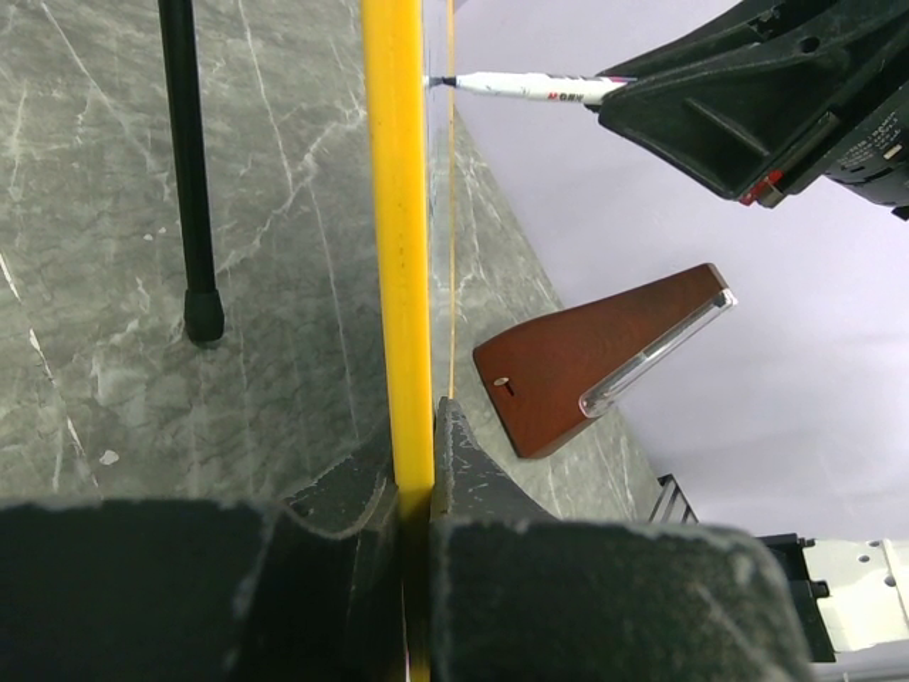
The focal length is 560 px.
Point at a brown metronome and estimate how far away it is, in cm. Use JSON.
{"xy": [554, 372], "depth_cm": 44.6}
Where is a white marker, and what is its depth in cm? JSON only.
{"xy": [526, 85], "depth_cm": 21.4}
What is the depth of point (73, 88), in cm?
29.4
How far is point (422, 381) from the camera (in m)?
0.078
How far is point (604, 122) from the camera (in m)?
0.229
